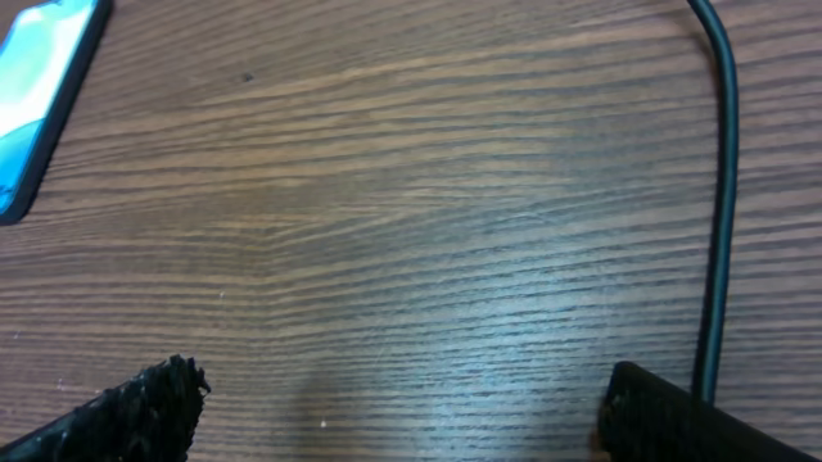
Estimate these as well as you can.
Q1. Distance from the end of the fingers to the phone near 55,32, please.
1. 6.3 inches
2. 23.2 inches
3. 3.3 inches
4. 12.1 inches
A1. 4.

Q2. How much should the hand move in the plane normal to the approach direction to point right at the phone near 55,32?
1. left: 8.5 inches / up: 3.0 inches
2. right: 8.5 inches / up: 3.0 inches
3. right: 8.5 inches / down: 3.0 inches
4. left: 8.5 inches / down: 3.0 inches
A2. 1.

